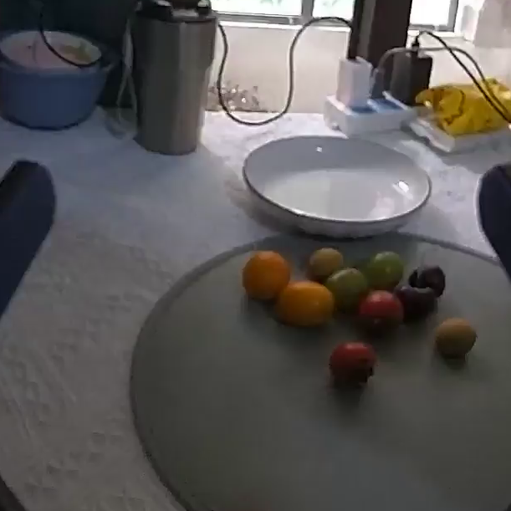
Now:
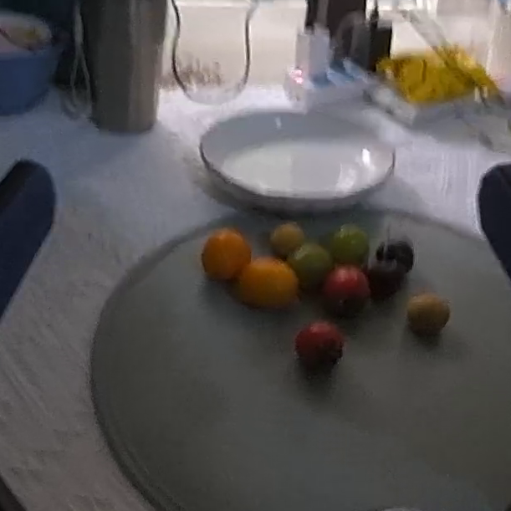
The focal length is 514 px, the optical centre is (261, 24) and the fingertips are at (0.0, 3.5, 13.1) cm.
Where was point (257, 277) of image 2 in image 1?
[294, 296]
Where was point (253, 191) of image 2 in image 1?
[295, 215]
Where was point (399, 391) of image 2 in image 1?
[425, 410]
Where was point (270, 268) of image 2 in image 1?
[308, 289]
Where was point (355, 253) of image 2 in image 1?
[389, 278]
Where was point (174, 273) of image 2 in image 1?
[215, 290]
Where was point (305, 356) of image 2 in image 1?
[338, 373]
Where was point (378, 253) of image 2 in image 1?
[411, 278]
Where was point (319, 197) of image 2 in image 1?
[357, 222]
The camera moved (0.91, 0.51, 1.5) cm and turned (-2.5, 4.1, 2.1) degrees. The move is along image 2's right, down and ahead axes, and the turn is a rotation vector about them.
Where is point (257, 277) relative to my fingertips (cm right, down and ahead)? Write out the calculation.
Same point in image 1: (294, 296)
Lens distortion: too large to triangulate
Estimated depth ≈ 29.1 cm
Right of the camera ≈ -0.2 cm
Down from the camera ≈ 15.7 cm
Offset = (right, down, depth) − fingertips = (-0.2, 15.7, 29.1) − (0.0, 3.5, 13.1) = (-0.2, 12.2, 16.0) cm
If I closed now, would that point be between the fingertips? no
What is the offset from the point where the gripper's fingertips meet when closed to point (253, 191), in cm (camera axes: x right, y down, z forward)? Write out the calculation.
Same point in image 1: (295, 215)
Lens distortion: too large to triangulate
Estimated depth ≈ 38.1 cm
Right of the camera ≈ -0.6 cm
Down from the camera ≈ 12.9 cm
Offset = (right, down, depth) − fingertips = (-0.6, 12.9, 38.1) − (0.0, 3.5, 13.1) = (-0.6, 9.4, 25.0) cm
If I closed now, would that point be between the fingertips? no
